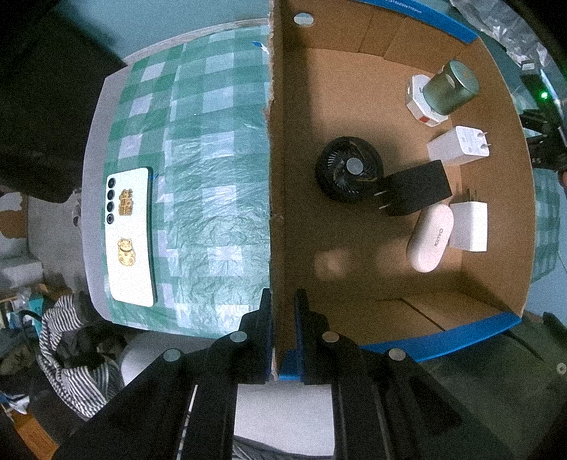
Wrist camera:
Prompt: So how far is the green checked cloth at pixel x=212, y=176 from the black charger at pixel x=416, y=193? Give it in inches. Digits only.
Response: 7.4

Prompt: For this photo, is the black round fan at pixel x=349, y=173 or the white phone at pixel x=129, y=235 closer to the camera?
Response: black round fan

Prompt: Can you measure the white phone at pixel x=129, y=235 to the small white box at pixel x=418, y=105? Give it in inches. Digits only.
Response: 13.8

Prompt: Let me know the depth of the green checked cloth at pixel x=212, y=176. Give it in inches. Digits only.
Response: 7.9

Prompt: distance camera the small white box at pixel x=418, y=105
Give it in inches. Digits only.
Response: 6.6

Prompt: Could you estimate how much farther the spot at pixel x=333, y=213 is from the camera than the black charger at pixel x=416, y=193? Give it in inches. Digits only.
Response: 1.7

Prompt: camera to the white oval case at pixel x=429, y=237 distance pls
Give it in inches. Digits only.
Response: 6.7

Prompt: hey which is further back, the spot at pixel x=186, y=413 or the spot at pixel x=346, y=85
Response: spot at pixel x=346, y=85

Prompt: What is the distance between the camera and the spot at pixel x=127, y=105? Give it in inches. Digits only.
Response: 7.7

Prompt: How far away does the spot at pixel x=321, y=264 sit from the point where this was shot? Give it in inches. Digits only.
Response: 7.9

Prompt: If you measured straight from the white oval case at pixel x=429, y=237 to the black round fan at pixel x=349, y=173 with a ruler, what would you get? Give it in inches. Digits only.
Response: 3.9

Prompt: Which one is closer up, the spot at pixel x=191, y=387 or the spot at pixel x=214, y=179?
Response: spot at pixel x=191, y=387

